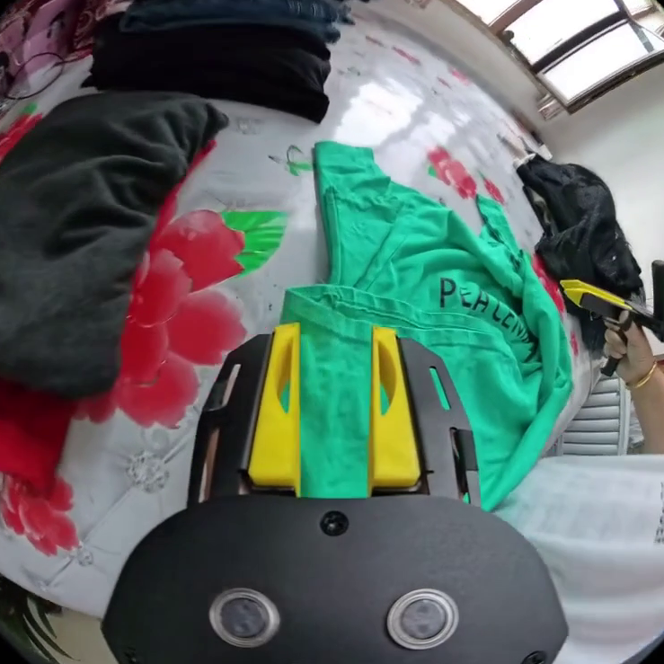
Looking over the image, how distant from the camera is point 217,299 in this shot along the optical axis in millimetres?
177

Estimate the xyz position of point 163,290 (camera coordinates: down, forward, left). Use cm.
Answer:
(-3.0, 16.1, 12.3)

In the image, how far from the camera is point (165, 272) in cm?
16.3

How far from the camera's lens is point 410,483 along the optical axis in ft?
0.200

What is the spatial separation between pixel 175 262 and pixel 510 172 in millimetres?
874

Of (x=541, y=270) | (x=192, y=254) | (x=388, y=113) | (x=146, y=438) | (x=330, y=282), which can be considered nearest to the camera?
(x=146, y=438)

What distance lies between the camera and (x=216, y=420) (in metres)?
0.074

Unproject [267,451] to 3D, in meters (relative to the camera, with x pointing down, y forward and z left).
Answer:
(0.034, 0.067, 0.019)

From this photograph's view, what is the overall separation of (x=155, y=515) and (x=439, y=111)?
0.860 m

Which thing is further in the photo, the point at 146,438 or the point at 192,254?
the point at 192,254

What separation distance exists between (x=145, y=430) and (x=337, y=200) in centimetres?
26.3

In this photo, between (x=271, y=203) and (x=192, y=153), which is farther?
(x=271, y=203)

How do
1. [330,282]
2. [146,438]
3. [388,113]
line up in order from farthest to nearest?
[388,113] > [330,282] > [146,438]

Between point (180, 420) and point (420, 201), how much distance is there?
35.4 centimetres

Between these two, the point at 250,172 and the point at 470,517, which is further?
the point at 250,172

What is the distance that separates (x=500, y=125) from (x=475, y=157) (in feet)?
2.428

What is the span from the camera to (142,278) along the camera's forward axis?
6.10 inches

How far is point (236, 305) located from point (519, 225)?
0.622 metres

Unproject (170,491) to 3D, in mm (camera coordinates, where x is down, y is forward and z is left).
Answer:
(112, 135, 113)

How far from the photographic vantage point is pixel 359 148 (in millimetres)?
278

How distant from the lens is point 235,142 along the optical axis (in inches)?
8.26

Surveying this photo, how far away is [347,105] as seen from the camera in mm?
303

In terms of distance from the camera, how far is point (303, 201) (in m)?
0.227
